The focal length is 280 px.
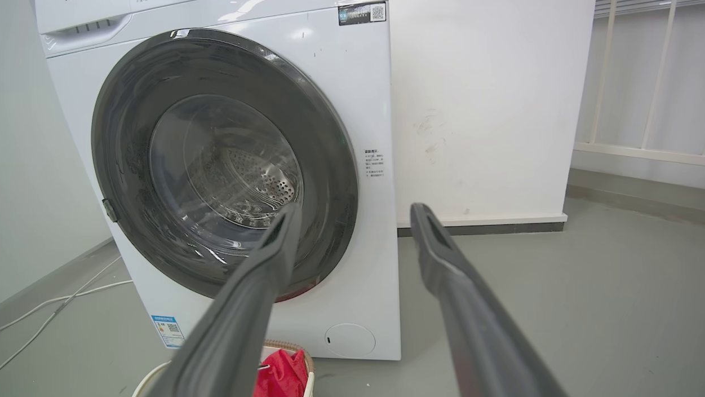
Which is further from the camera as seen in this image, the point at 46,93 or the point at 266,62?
the point at 46,93

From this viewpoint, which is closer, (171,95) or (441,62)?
(171,95)

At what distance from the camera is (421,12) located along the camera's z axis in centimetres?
87.6

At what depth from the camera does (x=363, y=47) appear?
0.395 m

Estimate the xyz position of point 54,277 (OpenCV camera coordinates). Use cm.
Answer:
(-118.7, 31.7, 104.5)

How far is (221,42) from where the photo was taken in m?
0.372

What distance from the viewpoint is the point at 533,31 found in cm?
85.3

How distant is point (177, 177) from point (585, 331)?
102.1 cm

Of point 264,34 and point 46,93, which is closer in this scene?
point 264,34

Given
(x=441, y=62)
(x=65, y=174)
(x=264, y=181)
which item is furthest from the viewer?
(x=65, y=174)

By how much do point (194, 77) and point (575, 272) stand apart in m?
1.147

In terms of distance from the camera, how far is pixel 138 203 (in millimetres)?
519

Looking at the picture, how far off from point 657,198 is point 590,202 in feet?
0.779

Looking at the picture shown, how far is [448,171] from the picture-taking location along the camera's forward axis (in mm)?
1063

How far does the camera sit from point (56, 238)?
104.9cm

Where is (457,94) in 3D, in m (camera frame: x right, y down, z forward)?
(0.361, -0.359, 0.954)

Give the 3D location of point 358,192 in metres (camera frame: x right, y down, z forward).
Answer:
(0.008, -0.010, 0.435)

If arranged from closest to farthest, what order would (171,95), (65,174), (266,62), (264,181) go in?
(266,62), (171,95), (264,181), (65,174)

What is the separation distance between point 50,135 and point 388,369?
1481 mm

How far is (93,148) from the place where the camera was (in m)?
0.472

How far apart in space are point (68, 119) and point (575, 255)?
1432mm

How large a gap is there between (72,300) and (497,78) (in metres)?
1.734

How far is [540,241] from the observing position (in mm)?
1057
